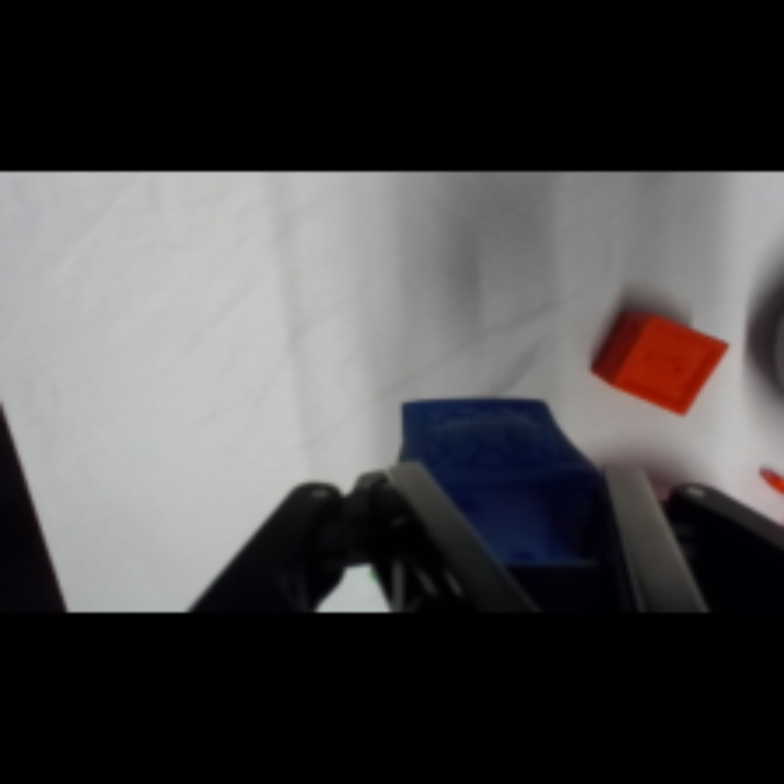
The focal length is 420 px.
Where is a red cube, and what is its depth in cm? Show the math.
Pixel: (659, 358)
Endpoints: (640, 395), (676, 323)
Apparent size = sqrt((676 - 640)^2 + (395 - 323)^2) = 80 px
Actual size ≈ 5.3 cm
Distance = focal length * actual size / apparent size = 420 * 5.3 / 80 = 27.8 cm
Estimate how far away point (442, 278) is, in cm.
34.7
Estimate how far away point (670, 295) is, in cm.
32.8
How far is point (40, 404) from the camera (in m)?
0.426
